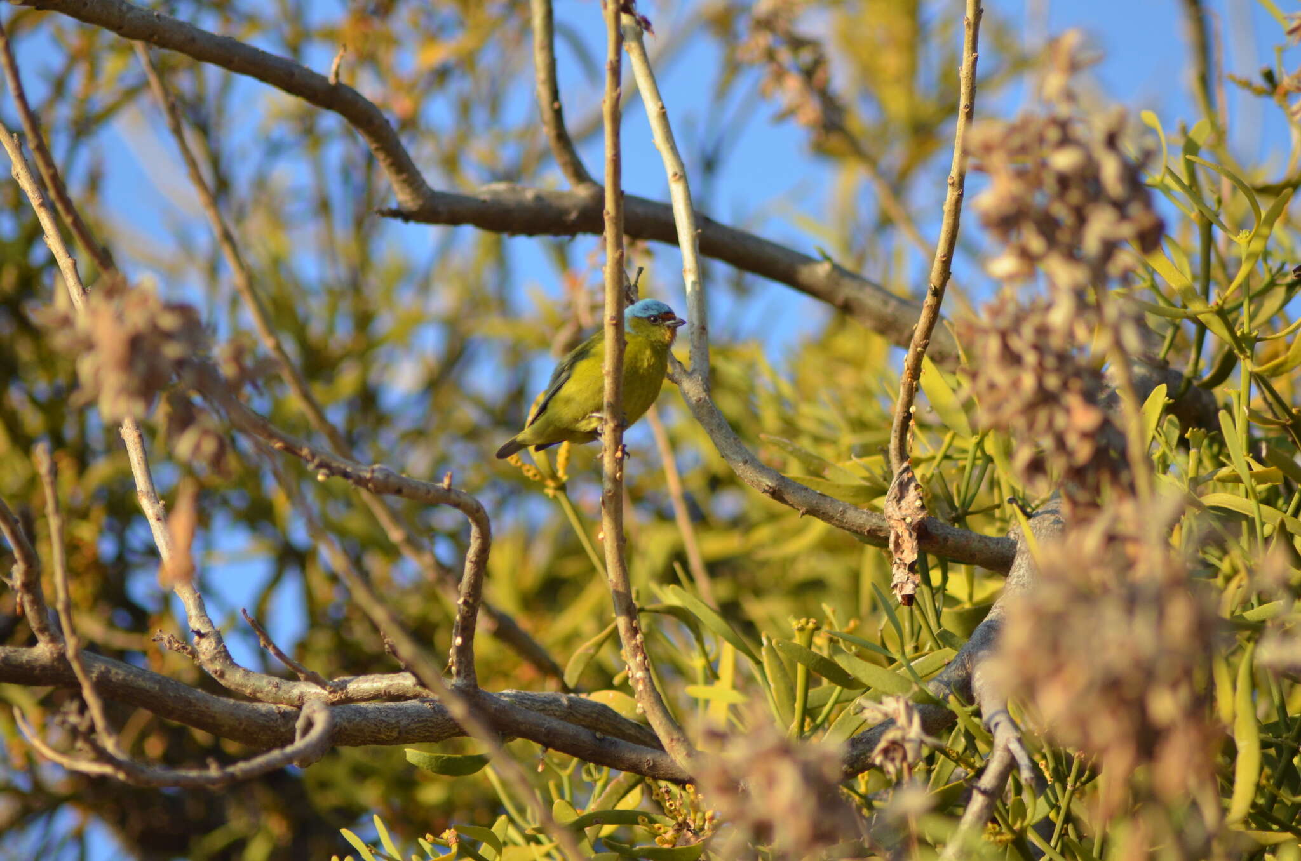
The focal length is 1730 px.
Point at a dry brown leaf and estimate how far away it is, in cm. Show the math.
Position in the image: (904, 532)
Edges: (904, 605), (906, 463)
Size in the image = √((906 - 904)² + (605 - 463)²) = 142 px
Actual size ≈ 7.9 cm
Depth = focal length · actual size / size in the image = 1730 · 7.9 / 142 = 96.2 cm
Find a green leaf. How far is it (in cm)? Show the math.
Position in the image: (1245, 741)
Edges: (1241, 821), (1251, 644)
Size in the image = √((1251 - 1241)² + (821 - 644)²) = 177 px
Actual size ≈ 7.1 cm
Depth = focal length · actual size / size in the image = 1730 · 7.1 / 177 = 69.4 cm
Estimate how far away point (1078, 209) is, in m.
0.573
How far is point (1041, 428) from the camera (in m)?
0.607
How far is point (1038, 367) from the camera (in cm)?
60.1
